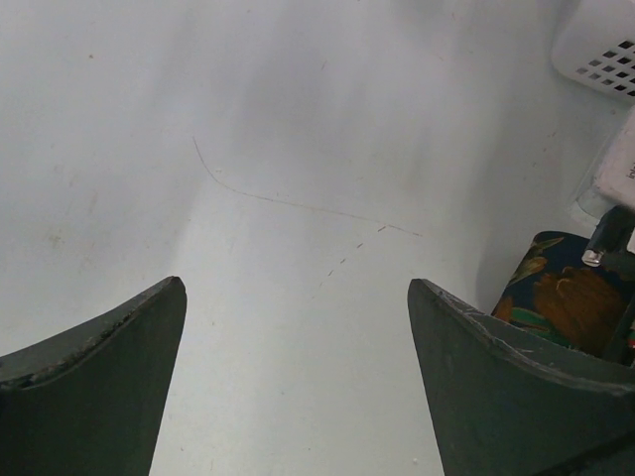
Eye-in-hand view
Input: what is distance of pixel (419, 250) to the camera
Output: About 11.3 inches from the camera.
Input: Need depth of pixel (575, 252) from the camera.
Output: Pixel (575, 252) sits about 9.6 inches away.
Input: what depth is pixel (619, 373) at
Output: 2.8 inches, roughly.
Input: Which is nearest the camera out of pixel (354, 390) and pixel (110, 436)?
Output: Pixel (110, 436) is closer.
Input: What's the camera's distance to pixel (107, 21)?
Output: It's roughly 11.5 inches from the lens.
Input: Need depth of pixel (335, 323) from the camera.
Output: 10.6 inches or so.
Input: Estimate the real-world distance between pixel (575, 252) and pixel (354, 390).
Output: Estimated: 5.9 inches.
